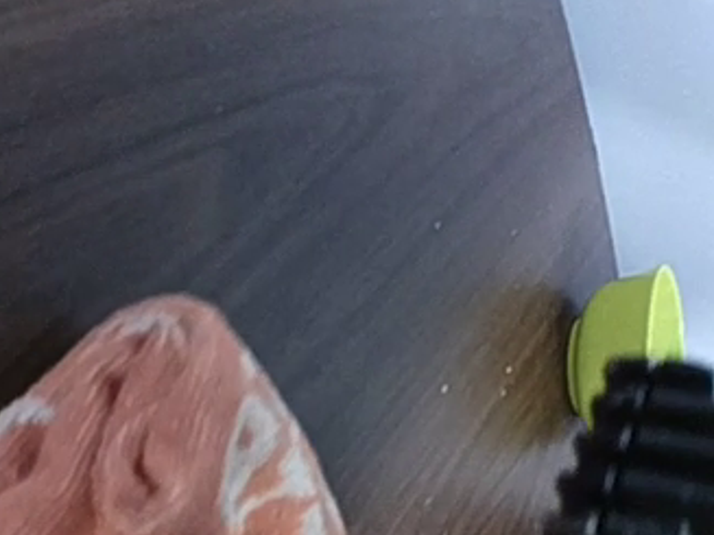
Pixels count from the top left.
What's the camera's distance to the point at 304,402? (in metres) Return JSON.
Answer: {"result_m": 0.199}
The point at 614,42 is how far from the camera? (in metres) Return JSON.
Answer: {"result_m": 0.477}
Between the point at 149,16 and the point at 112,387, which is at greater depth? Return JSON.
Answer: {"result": "point at 149,16"}
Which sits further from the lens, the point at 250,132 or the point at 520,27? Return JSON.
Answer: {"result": "point at 520,27"}
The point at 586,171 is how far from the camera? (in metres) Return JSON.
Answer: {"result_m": 0.439}
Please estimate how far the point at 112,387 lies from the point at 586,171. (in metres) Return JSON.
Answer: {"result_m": 0.373}
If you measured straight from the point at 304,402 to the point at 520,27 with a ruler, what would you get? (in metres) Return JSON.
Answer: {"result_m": 0.252}
